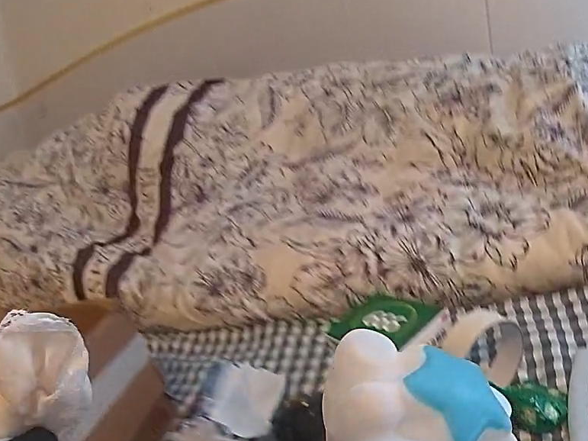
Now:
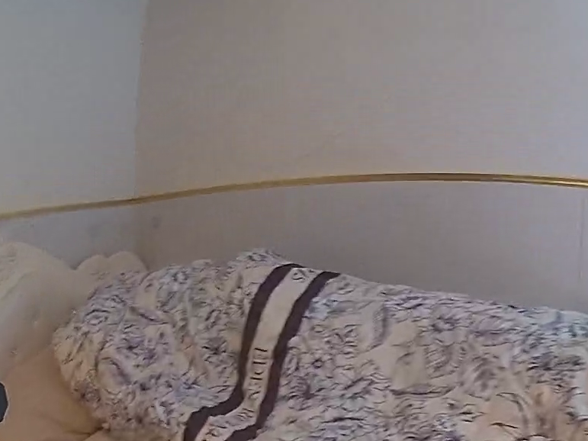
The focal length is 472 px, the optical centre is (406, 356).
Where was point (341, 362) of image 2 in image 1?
[231, 154]
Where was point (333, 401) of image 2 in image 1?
[228, 194]
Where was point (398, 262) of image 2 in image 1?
[291, 61]
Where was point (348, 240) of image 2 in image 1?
[234, 55]
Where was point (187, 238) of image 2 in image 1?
[76, 112]
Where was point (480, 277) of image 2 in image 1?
[382, 55]
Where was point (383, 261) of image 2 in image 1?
[274, 64]
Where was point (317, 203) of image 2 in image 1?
[196, 29]
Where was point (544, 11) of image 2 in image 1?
out of view
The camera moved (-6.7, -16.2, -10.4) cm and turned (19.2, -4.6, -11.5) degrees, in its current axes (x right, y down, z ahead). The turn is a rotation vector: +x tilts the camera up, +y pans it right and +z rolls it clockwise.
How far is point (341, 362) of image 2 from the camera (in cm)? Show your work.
In image 1: (231, 154)
Lens distortion: too large to triangulate
Depth ≈ 99.7 cm
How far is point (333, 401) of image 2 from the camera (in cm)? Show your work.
In image 1: (228, 194)
Lens distortion: too large to triangulate
Depth ≈ 95.1 cm
